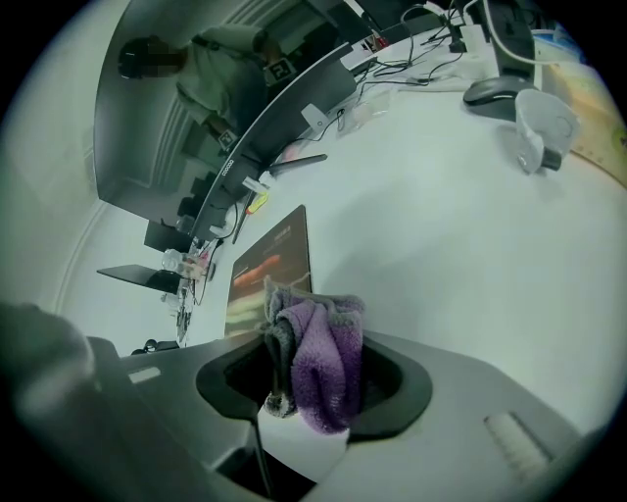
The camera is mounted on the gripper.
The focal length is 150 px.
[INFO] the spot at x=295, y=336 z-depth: 8.3 cm
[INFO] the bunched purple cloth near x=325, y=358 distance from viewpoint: 6.9 cm
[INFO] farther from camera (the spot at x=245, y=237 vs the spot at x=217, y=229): the spot at x=217, y=229
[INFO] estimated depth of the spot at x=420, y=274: 8.6 cm
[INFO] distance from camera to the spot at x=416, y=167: 10.7 cm
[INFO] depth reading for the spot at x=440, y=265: 7.8 cm
